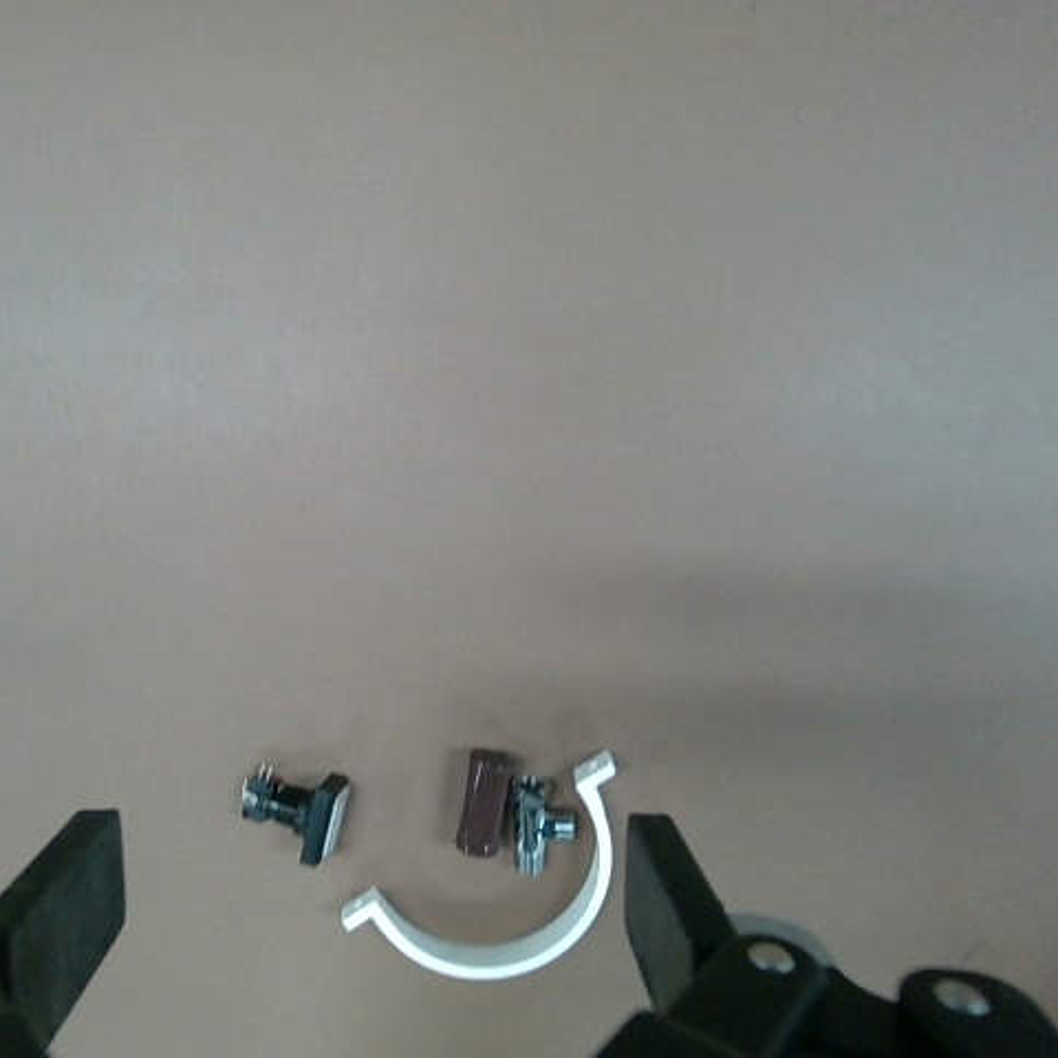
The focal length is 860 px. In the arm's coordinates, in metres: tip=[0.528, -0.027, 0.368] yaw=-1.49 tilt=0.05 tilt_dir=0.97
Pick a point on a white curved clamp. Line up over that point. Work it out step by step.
White curved clamp: pixel (519, 937)
Going straight down, the gripper lands at: (435, 603)
Offset right in the image ~ 0.050 m
Offset up in the image ~ -0.222 m
Image right, in the arm's axes = (cos(yaw), sin(yaw)) = (cos(-1.49), sin(-1.49)) = (0.081, -0.997)
Image up, in the arm's axes = (-sin(yaw), cos(yaw)) = (0.997, 0.081)
Move = offset right * image right + offset up * image up = 0.050 * (0.081, -0.997) + (-0.222) * (0.997, 0.081) = (-0.217, -0.068) m
Target = tip + move = (0.528, -0.027) + (-0.217, -0.068) = (0.311, -0.095) m
Distance to move = sqrt((-0.217)**2 + (-0.068)**2) = 0.227 m
Lined up to begin with (within 0.02 m)? 0.227 >= 0.02, so no
